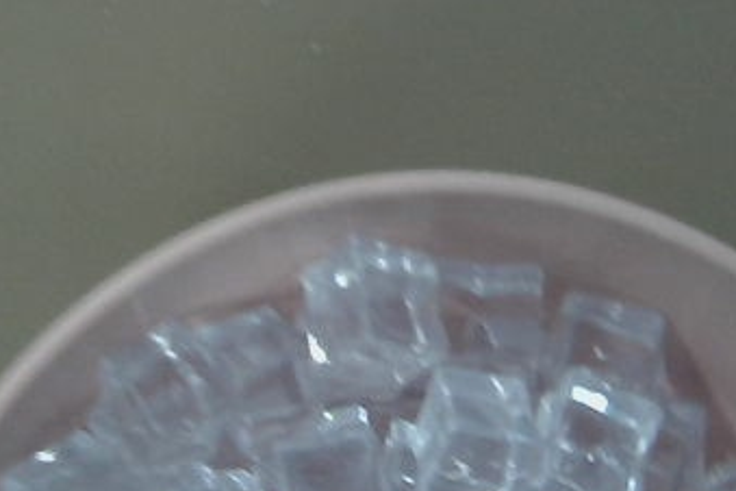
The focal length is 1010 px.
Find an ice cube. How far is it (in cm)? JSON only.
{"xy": [376, 337], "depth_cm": 21.0}
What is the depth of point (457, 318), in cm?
21.3
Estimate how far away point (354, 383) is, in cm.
21.1
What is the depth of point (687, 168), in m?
0.28
